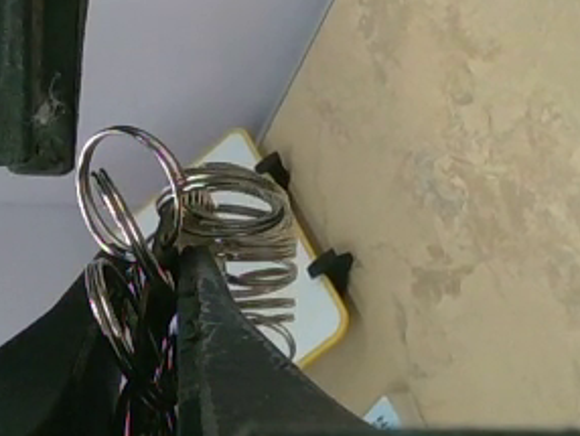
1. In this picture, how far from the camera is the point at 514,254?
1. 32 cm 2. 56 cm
2
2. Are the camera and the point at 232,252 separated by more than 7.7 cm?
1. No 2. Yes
2
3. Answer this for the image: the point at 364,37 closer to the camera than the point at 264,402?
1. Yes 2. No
2
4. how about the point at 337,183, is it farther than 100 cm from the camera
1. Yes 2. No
2
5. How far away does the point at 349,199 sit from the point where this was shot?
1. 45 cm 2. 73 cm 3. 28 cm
2
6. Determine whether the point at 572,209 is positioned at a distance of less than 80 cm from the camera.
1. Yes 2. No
1
